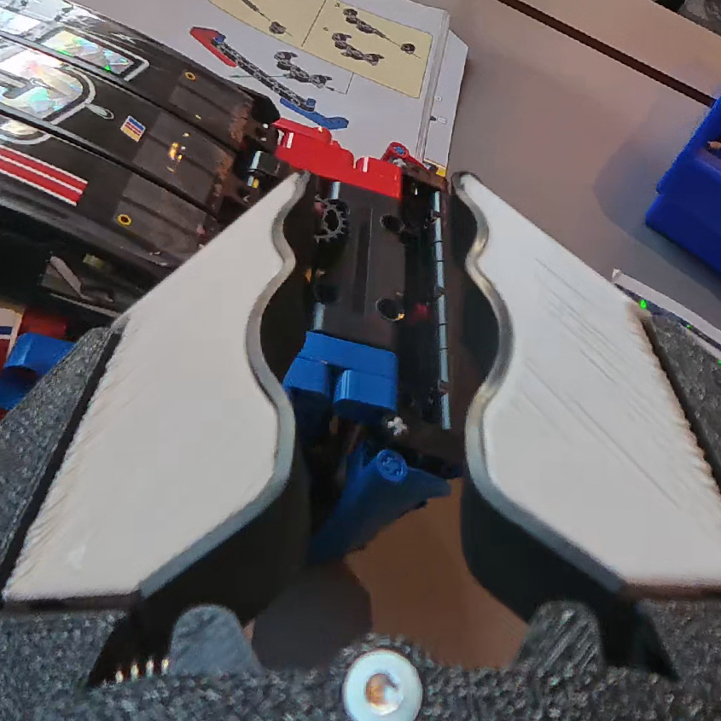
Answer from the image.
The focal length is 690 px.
which is nearer, pixel column 714, row 287 or pixel column 615, row 409
Answer:
Pixel column 615, row 409.
Pixel column 252, row 46 and pixel column 66, row 595: which of them is farther from the lens?
Answer:
Pixel column 252, row 46.
How far apart are pixel column 252, row 46 and pixel column 222, row 609 in real space, point to point in millimeters?
Answer:
Approximately 295 mm.
Pixel column 222, row 609 is how far from the camera in millimeters?
Answer:
Approximately 65 mm.
410 mm — is pixel column 427, row 124 closer than that to the camera?
Answer:
Yes.
What's the camera depth reading for pixel column 356, row 701 in millimeters?
Answer:
Approximately 57 mm.
In three-dimensional space, how far apart are pixel column 427, row 124 and pixel column 714, row 287 in millimeters?
Answer:
Approximately 161 mm.
